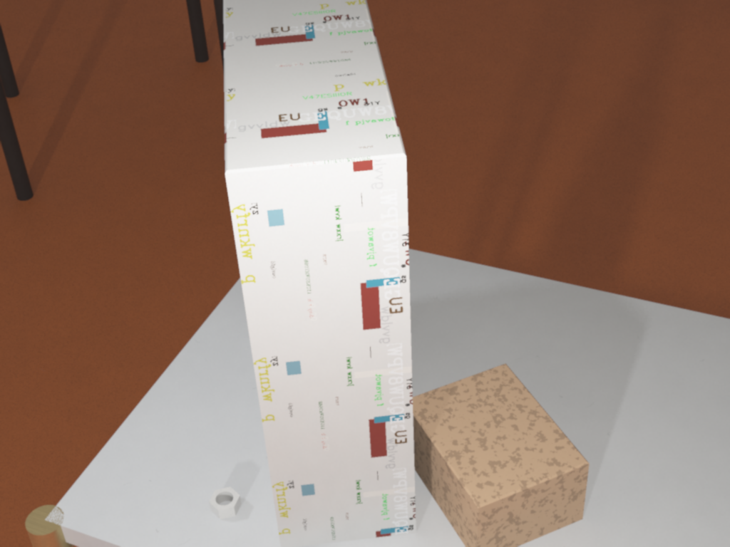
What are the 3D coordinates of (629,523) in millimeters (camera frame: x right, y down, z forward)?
(122, 116, 507)

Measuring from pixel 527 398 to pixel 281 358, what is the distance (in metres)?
0.141

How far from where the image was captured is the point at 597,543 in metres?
0.499

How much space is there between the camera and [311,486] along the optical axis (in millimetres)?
480

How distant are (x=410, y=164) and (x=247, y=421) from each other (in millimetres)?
1358

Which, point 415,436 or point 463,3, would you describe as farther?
point 463,3

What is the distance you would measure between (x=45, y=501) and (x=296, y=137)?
106.8 cm

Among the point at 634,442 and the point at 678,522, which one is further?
the point at 634,442

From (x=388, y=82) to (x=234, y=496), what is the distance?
66.12 inches

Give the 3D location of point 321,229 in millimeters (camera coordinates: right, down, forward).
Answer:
(-16, -16, 395)

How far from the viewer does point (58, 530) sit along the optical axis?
20.52 inches

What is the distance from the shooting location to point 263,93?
418 mm

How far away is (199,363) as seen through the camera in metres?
0.606

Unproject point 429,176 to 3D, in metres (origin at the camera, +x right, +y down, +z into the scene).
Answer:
(0.110, -0.165, 1.864)

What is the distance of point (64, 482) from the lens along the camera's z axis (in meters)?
1.363

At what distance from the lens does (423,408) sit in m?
0.515

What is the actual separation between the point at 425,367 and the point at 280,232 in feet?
0.723

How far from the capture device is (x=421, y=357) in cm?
60.1

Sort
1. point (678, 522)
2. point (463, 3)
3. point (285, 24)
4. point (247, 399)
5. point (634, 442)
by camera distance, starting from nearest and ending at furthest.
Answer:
point (285, 24)
point (678, 522)
point (634, 442)
point (247, 399)
point (463, 3)

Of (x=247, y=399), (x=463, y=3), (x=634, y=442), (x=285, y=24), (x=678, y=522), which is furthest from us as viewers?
(x=463, y=3)

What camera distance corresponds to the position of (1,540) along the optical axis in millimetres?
1296

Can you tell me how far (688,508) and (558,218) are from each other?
1265 millimetres

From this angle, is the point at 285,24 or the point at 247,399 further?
the point at 247,399
